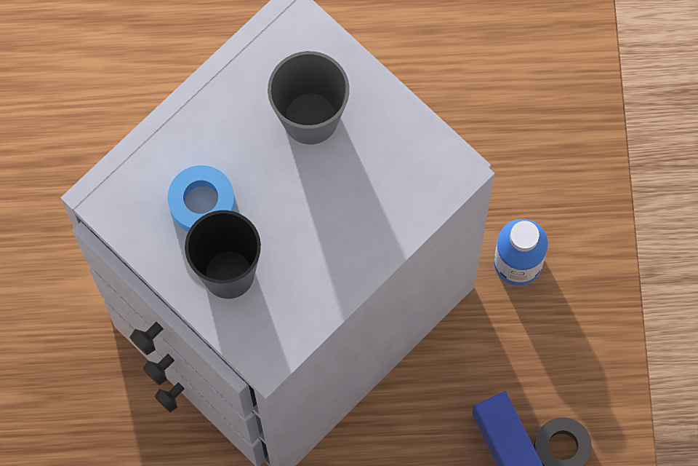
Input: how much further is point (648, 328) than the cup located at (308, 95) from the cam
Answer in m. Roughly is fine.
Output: 1.0 metres
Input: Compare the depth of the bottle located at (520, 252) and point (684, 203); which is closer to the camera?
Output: The bottle located at (520, 252)
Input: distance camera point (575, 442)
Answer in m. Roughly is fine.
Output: 2.5 metres
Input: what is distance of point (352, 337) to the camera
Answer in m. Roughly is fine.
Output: 2.2 metres
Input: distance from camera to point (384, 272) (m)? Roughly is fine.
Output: 2.1 metres
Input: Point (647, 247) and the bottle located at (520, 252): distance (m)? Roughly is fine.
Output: 0.8 metres
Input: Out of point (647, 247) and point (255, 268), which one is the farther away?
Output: Point (647, 247)
